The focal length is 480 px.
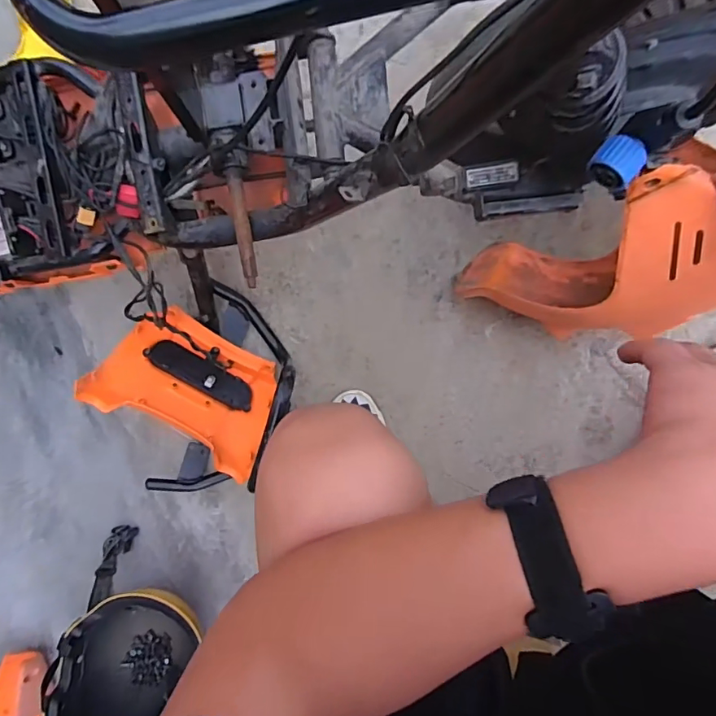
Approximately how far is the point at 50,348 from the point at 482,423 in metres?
0.708

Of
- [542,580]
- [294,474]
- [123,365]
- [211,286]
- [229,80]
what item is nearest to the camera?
[542,580]

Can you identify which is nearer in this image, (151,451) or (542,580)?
(542,580)

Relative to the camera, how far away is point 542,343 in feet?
2.467

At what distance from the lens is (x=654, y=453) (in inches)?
8.61

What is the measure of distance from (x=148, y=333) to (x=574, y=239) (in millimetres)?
639

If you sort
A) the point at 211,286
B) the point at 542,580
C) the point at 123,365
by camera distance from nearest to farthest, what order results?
the point at 542,580
the point at 123,365
the point at 211,286

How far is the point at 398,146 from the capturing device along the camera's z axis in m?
0.333

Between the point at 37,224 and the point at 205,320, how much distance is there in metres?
0.243

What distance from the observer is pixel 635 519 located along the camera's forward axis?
20.5cm

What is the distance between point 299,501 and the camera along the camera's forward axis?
0.865 feet

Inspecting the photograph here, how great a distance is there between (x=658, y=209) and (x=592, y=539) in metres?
0.437

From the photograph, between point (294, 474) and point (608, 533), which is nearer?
point (608, 533)

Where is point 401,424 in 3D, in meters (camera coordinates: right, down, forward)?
(0.066, 0.108, 0.752)

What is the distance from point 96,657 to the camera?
2.162 feet

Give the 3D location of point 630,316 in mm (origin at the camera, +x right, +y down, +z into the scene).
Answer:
(311, -42, 591)

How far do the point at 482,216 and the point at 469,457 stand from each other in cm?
37.6

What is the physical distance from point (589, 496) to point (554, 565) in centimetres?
3.4

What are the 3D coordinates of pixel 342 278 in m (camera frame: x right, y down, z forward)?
(-0.027, -0.116, 0.749)

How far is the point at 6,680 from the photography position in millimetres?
708

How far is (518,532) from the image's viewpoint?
212mm

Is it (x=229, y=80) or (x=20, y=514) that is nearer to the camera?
(x=229, y=80)

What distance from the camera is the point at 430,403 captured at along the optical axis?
754 millimetres
